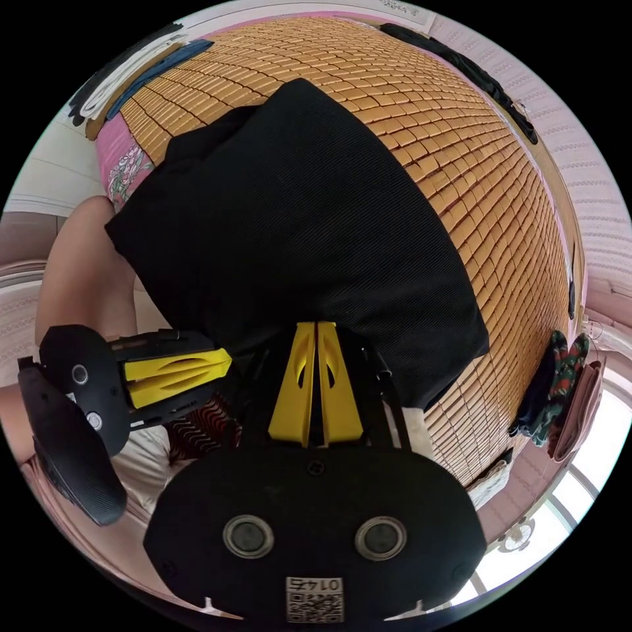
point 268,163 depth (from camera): 116 mm
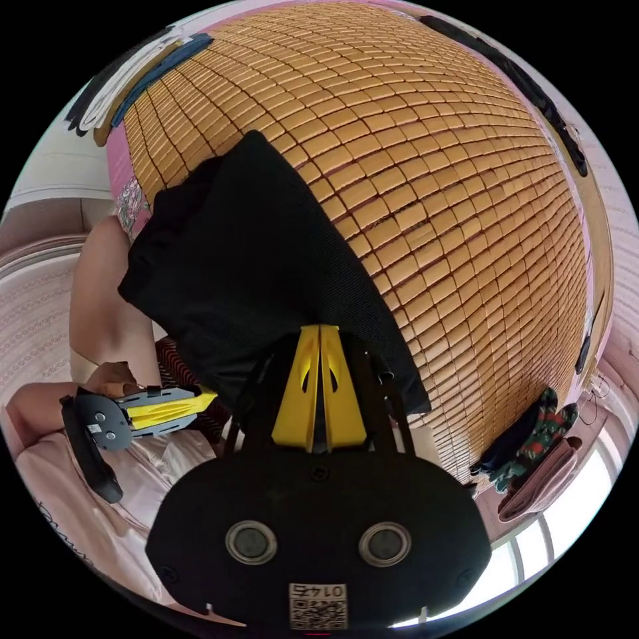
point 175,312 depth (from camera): 193 mm
